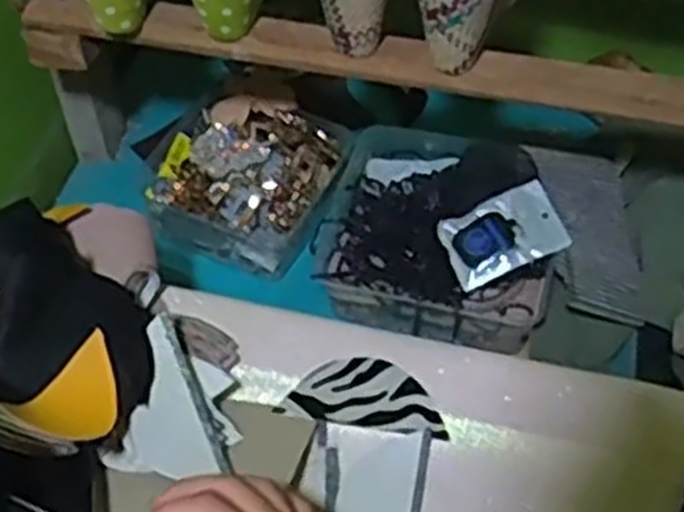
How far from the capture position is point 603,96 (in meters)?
0.683

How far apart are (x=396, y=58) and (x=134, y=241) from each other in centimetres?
23.1

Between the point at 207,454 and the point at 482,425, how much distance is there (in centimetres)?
18.5

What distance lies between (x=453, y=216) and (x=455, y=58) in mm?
205

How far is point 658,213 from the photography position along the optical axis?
0.908 metres

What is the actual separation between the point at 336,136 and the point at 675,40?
1.272ft

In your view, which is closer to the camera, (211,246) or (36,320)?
(36,320)

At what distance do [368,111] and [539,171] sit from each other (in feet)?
0.762

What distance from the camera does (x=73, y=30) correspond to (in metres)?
0.745

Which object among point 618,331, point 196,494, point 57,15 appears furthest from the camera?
point 618,331

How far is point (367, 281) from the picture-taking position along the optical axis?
822mm

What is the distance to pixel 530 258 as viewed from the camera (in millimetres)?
805

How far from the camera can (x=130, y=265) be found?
2.197ft

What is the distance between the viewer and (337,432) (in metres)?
0.649

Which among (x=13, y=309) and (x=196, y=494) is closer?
(x=196, y=494)

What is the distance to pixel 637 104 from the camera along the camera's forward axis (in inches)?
26.92

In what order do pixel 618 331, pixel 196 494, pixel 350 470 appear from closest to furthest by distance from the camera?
1. pixel 196 494
2. pixel 350 470
3. pixel 618 331

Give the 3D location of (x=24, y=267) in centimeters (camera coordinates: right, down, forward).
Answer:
(-18.8, 0.7, 57.1)

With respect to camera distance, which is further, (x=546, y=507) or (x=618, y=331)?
(x=618, y=331)

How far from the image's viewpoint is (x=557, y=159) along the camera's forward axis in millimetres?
871

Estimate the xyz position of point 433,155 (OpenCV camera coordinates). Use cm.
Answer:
(8.7, -9.5, 90.8)

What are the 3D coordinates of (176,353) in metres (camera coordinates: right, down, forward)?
(-0.105, 0.061, 0.617)
